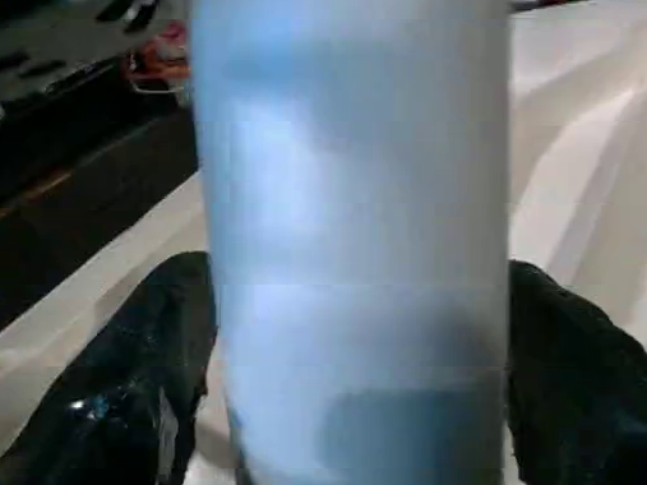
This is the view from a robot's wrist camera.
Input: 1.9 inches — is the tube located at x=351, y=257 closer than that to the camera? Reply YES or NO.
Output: NO.
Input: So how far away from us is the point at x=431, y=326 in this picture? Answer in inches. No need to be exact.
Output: About 3 inches from the camera.
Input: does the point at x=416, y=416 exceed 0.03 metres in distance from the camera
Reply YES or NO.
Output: YES.
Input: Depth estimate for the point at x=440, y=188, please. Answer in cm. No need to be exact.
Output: The point at x=440, y=188 sits about 6 centimetres away.
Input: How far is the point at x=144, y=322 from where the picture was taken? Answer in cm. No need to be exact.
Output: It's roughly 7 centimetres from the lens.
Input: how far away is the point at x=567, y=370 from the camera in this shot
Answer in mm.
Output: That's 71 millimetres.
